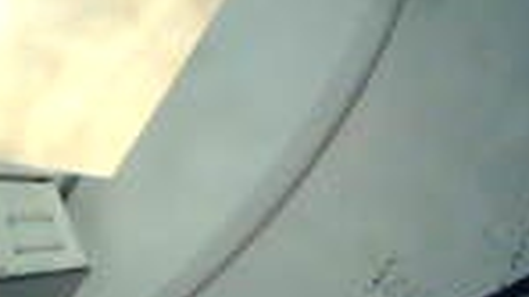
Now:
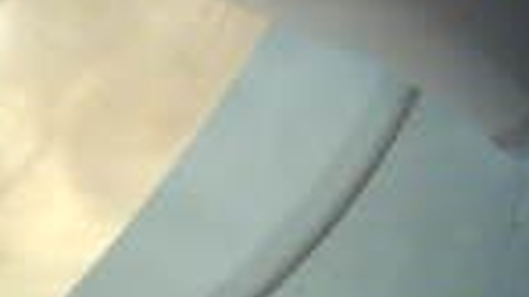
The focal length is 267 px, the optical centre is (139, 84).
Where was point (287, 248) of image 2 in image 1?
[320, 129]
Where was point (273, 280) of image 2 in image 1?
[311, 162]
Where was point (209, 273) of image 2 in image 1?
[253, 165]
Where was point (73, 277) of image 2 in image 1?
[167, 77]
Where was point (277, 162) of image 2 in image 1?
[302, 60]
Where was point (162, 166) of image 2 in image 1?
out of view
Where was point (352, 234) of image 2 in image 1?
[372, 109]
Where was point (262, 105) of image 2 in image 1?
[286, 19]
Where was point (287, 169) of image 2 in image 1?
[311, 64]
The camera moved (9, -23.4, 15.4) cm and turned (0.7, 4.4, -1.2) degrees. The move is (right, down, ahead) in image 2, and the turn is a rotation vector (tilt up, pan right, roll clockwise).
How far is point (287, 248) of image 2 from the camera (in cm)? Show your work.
In image 1: (320, 129)
Lens distortion: too large to triangulate
Estimated depth: about 49.6 cm
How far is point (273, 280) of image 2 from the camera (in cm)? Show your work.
In image 1: (311, 162)
Lens distortion: too large to triangulate
Estimated depth: about 49.3 cm
